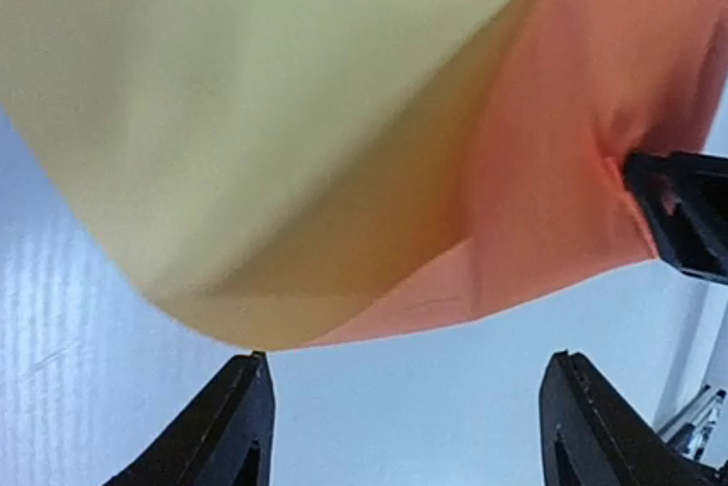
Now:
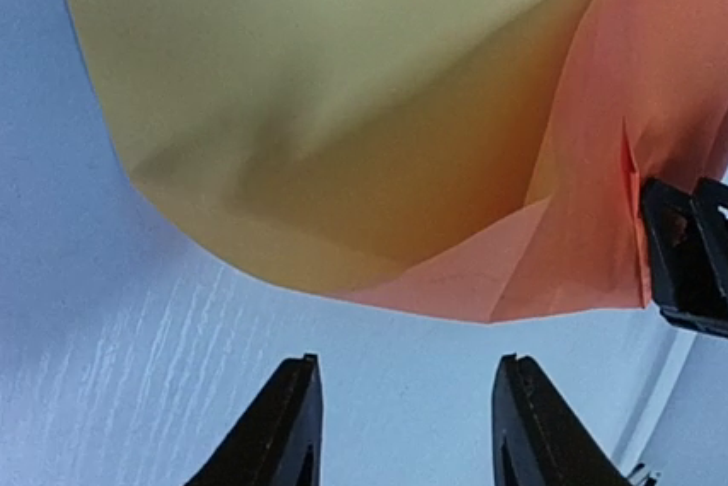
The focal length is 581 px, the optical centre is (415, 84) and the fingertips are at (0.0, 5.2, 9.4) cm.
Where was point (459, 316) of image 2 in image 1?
[443, 323]
